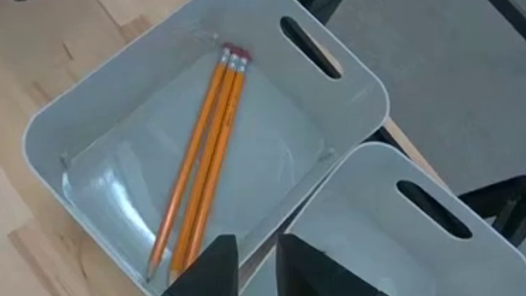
Is the pencils near (200,162) within 3 centimeters of the gripper's line of approach?
No
Going 49 centimeters along the direction the fingers point: short of the pencils near (200,162) still?
No
